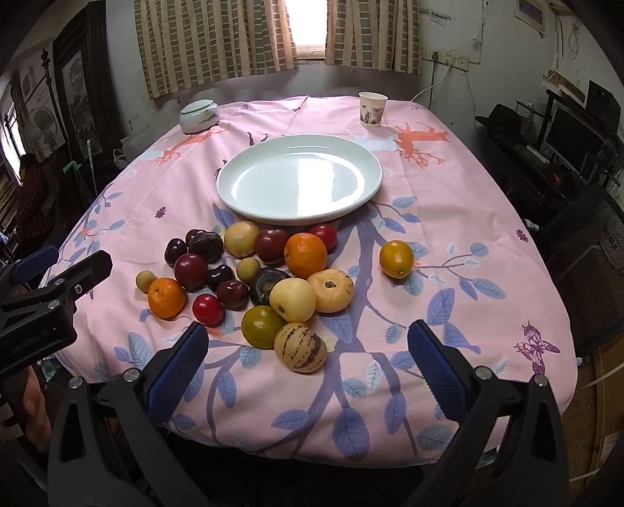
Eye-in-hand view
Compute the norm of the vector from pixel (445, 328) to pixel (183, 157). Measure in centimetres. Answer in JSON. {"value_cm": 61.3}
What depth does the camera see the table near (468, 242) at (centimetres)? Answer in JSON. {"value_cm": 26.5}
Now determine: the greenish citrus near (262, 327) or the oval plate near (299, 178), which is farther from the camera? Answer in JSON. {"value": "oval plate"}
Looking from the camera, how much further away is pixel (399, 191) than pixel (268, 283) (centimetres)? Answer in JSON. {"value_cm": 11.2}
